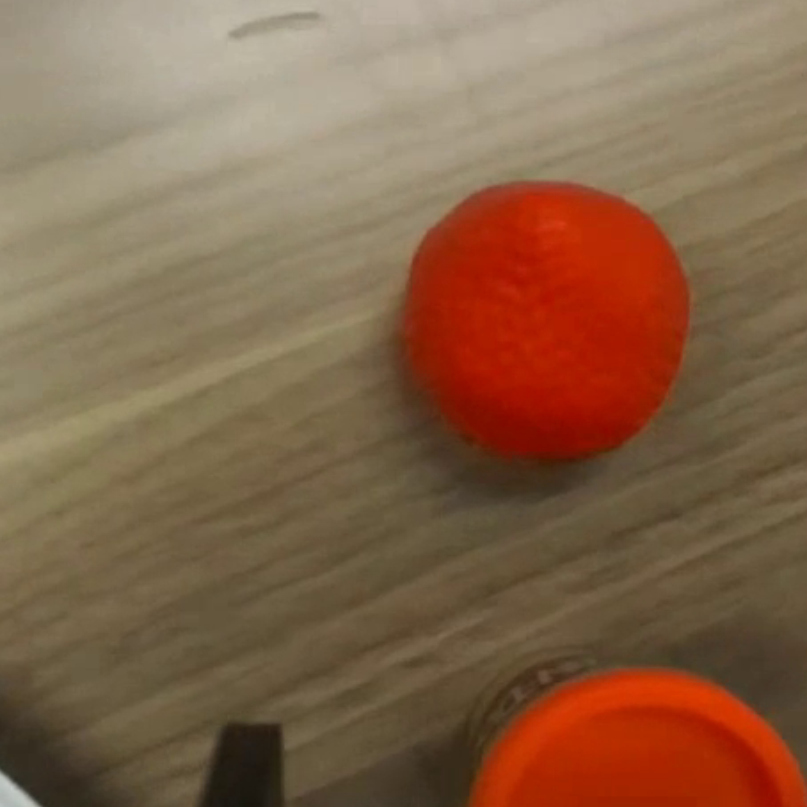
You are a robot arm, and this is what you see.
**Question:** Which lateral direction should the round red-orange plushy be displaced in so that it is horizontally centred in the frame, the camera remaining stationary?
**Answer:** Left.

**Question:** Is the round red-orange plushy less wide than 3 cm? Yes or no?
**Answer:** No.

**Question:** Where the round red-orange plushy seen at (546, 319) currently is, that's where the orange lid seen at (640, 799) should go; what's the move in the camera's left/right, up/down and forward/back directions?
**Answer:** Left: 1.4 cm, up: 7.0 cm, back: 0.1 cm.

